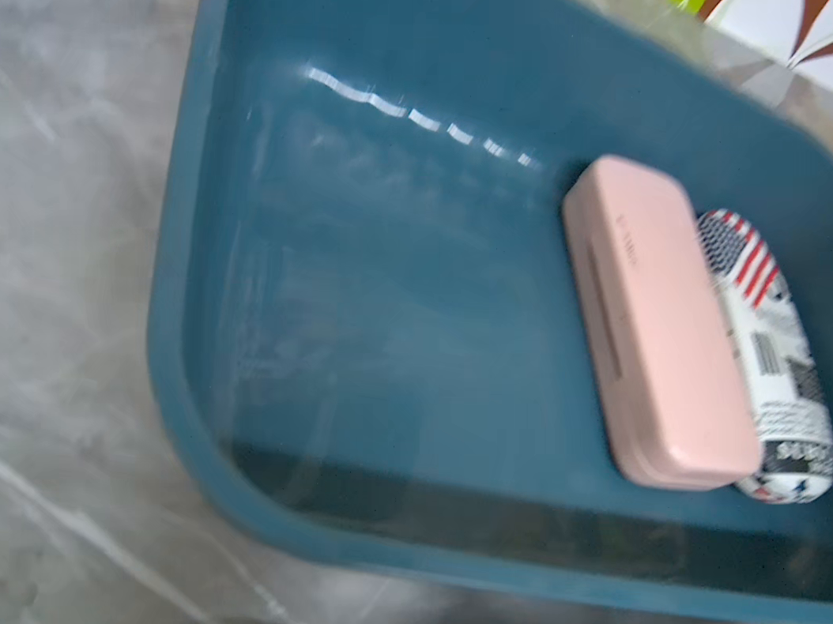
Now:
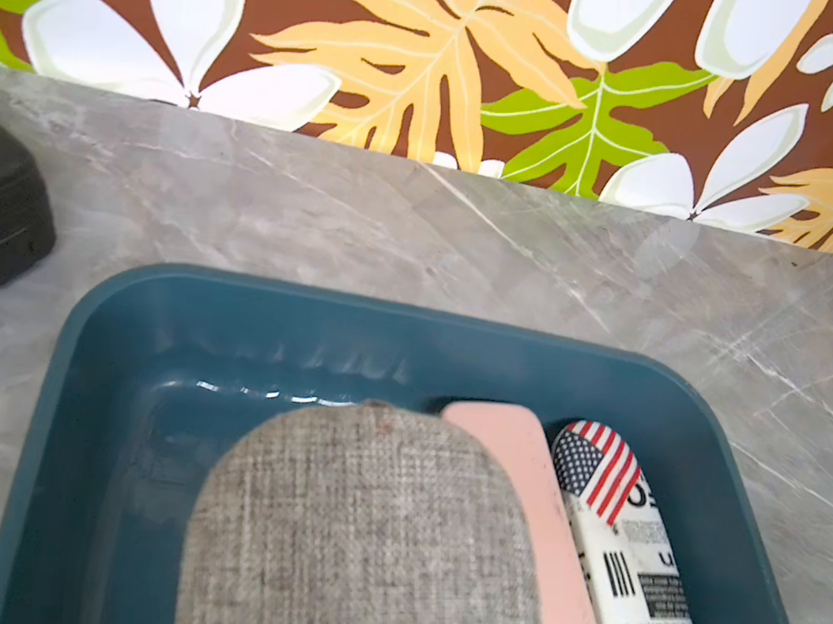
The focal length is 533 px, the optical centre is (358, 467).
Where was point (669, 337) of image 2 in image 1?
hidden
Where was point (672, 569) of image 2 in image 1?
[810, 361]
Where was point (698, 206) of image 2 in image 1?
[797, 55]
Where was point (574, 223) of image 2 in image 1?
[687, 39]
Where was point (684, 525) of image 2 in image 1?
[817, 327]
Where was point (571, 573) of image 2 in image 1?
[721, 348]
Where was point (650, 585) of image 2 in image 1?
[793, 371]
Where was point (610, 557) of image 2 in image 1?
[758, 337]
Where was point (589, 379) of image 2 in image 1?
[748, 155]
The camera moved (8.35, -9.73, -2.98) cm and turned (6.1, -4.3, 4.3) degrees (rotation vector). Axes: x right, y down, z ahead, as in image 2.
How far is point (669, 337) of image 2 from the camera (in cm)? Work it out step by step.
Match in image 1: hidden, so can't triangulate
Estimated depth ≈ 44.7 cm
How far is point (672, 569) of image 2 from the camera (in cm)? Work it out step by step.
Match in image 1: (810, 361)
Lens distortion: small
Corrected for the turn = (810, 361) rotated by (-6.1, 4.3, -4.3) degrees = (866, 377)
Shift in x = 866 - 672 = 194 px
Pixels from centre = 866 - 358 = 508 px
Depth = (focal length × move right - pixels from centre × move ahead) / shift = (533 × 8.35 - 508 × (-2.98)) / 194 = (4450.55 - (-1513.84)) / 194 = 5964.39 / 194 = 30.7 cm
